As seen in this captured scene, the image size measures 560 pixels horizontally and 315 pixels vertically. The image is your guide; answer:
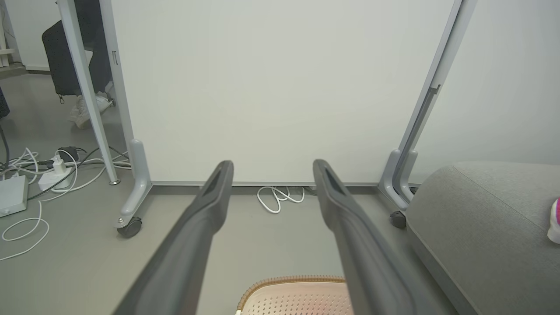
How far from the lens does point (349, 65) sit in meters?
0.665

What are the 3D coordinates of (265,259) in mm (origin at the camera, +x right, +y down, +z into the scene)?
(-41, 323, 628)

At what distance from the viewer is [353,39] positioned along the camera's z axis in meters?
0.630

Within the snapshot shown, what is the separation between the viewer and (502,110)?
81.0 cm

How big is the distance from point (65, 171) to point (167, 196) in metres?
0.445

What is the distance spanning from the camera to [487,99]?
0.778 metres

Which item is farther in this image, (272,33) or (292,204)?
(292,204)

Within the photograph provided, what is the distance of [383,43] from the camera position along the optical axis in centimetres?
64.6

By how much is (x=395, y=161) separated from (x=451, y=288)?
0.472m

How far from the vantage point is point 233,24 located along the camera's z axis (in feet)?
1.876

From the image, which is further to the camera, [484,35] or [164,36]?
[484,35]

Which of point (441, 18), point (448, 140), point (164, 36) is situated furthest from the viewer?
point (448, 140)

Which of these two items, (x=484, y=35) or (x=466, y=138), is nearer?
(x=484, y=35)

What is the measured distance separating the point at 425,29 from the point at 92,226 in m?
1.221

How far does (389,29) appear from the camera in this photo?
0.629m

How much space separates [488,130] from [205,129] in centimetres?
112.0

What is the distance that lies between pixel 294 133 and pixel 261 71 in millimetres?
237

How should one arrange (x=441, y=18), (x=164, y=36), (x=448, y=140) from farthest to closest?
(x=448, y=140), (x=441, y=18), (x=164, y=36)

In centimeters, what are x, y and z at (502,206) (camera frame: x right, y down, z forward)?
(46.8, 11.7, 42.4)

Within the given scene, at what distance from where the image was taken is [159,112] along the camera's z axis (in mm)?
657

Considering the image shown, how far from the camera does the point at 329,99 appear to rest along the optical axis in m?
0.710

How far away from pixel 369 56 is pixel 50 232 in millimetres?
1129

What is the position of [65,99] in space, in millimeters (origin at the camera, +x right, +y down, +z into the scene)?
(-1681, -399, 1588)
